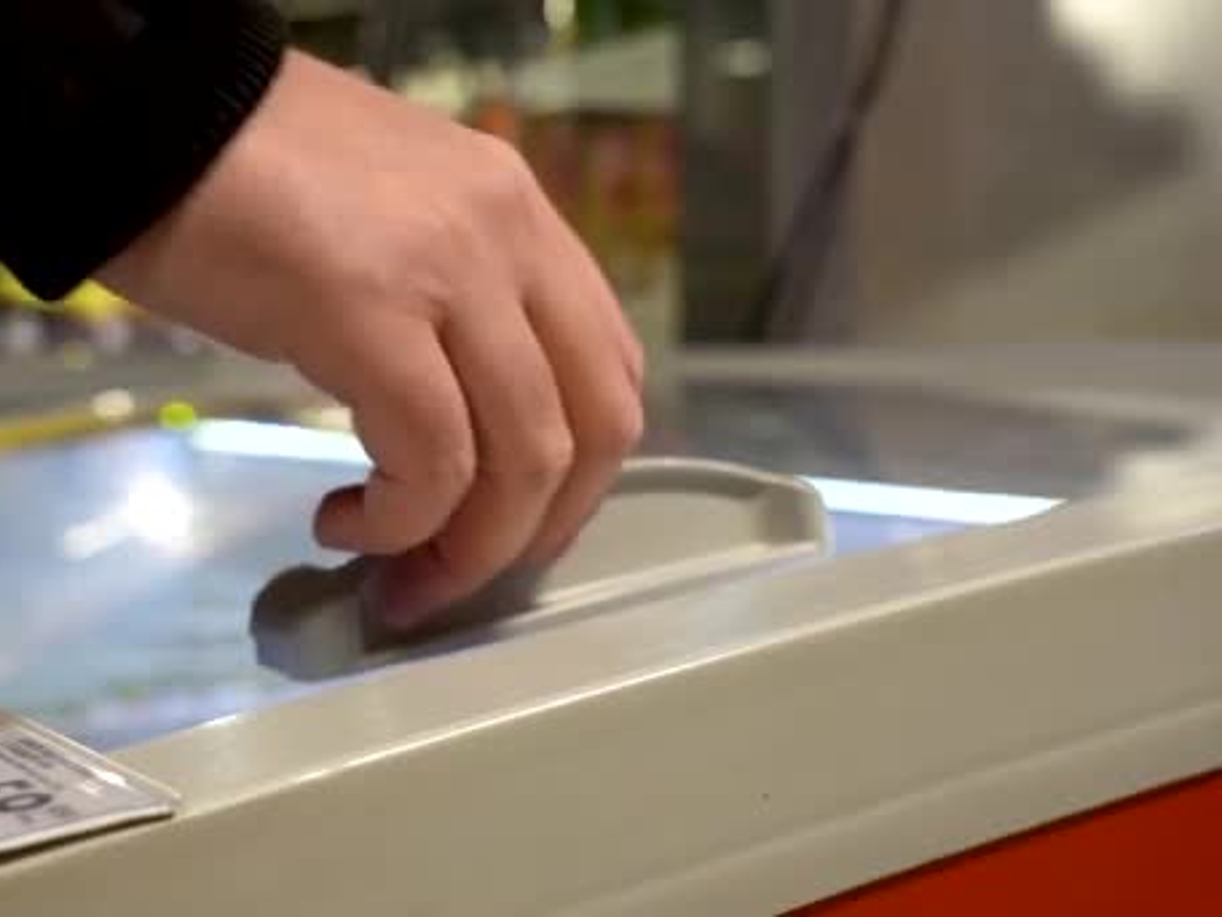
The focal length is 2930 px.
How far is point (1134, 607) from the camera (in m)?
0.651
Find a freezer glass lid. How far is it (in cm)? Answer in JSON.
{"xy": [234, 505], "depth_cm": 94.0}
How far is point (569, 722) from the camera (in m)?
0.574
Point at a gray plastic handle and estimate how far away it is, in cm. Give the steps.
Position in the image: (590, 577)
Edges: (258, 652), (816, 502)
Apparent size = √((816 - 258)² + (652 - 502)²) = 578 px
Real size ≈ 14.0 cm
Distance = focal length · real size / apparent size = 2930 · 14.0 / 578 = 71.0 cm
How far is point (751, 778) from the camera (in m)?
0.594
